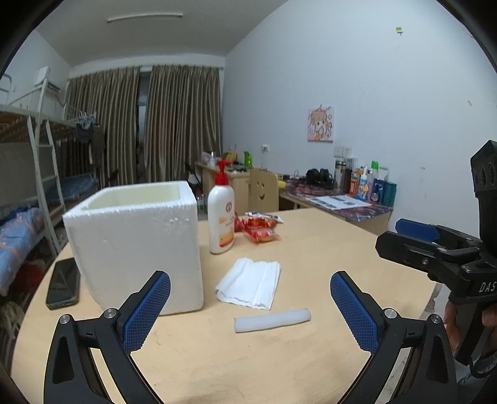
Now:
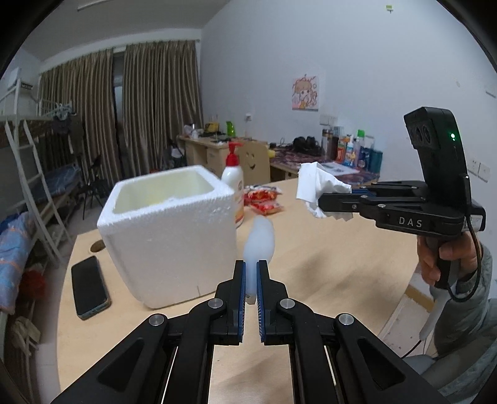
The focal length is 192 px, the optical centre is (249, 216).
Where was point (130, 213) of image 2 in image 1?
[91, 211]
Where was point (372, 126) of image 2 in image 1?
[386, 156]
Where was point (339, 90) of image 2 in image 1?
[353, 121]
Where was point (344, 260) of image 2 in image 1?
hidden
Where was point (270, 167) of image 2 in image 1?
[279, 197]
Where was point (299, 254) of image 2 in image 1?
[284, 287]
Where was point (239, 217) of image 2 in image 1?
[226, 240]
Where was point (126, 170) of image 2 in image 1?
hidden
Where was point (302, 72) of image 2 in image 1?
[318, 103]
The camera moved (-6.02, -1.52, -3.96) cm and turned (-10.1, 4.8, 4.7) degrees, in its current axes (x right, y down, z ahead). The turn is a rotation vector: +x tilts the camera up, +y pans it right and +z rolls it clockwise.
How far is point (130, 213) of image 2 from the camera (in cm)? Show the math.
In image 1: (91, 211)
Lens distortion: too large to triangulate
Estimated depth ≈ 18.5 cm
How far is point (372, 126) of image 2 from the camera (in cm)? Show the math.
In image 1: (386, 156)
Lens distortion: too large to triangulate
Estimated depth ≈ 97.1 cm
